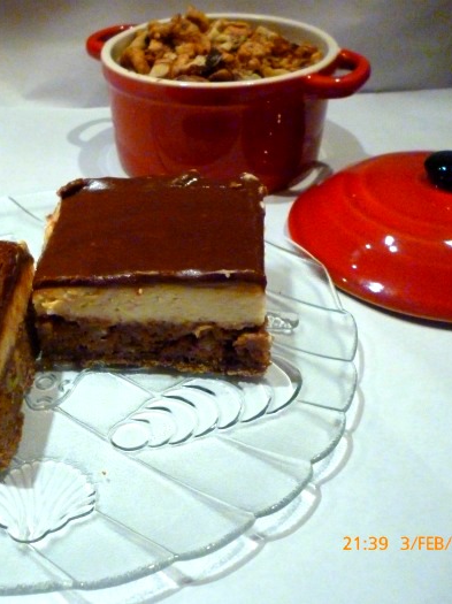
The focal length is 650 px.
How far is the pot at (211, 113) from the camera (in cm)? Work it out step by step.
Edges: (85, 44), (368, 80)
True size: about 13.1 cm
Size in the image = sqrt((368 - 85)^2 + (80 - 44)^2) = 285 px
Depth = focal length * true size / size in the image = 650 * 13.1 / 285 = 29.9 cm
